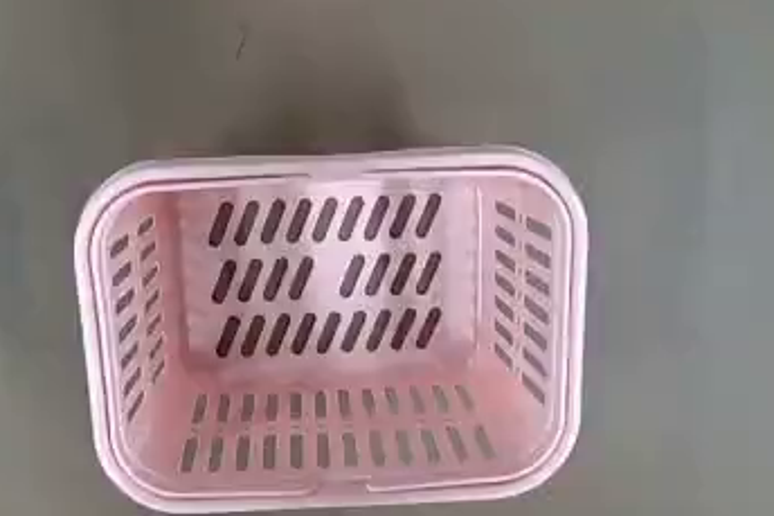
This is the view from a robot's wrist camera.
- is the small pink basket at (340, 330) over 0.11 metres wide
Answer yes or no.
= yes
